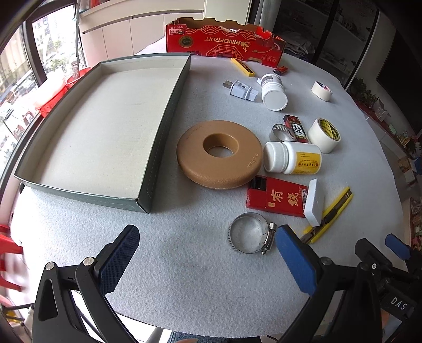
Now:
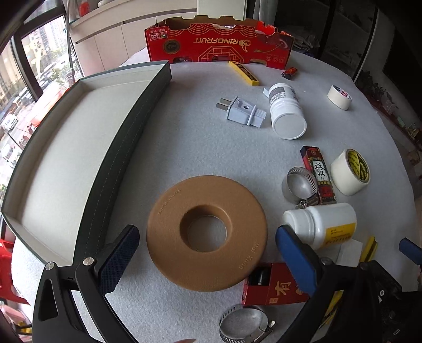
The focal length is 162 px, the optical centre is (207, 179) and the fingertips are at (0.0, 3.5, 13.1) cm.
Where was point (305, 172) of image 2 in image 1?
[286, 129]
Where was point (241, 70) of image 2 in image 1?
[241, 64]
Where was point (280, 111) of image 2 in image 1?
[268, 89]
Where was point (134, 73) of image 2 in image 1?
[161, 60]
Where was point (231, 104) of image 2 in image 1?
[233, 84]
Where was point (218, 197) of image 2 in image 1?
[228, 130]
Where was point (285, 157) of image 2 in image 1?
[272, 120]
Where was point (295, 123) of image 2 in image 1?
[278, 97]
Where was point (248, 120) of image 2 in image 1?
[245, 95]
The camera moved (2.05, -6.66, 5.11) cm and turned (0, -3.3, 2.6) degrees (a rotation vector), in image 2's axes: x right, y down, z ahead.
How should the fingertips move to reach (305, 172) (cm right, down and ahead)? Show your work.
Match in image 1: (286, 129)
Lens distortion: too large to triangulate
Estimated depth ≈ 13.6 cm
Right of the camera ≈ 9.5 cm
Down from the camera ≈ -0.7 cm
Offset = (right, down, depth) - fingertips = (9.5, -0.7, 13.6) - (0.0, 3.5, 13.1) = (9.5, -4.2, 0.5) cm
If I closed now, would that point be between the fingertips? no
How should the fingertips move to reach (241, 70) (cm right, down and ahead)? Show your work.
Match in image 1: (241, 64)
Lens distortion: too large to triangulate
Estimated depth ≈ 23.2 cm
Right of the camera ≈ 6.1 cm
Down from the camera ≈ -19.3 cm
Offset = (right, down, depth) - fingertips = (6.1, -19.3, 23.2) - (0.0, 3.5, 13.1) = (6.1, -22.8, 10.1) cm
If I closed now, would that point be between the fingertips? no
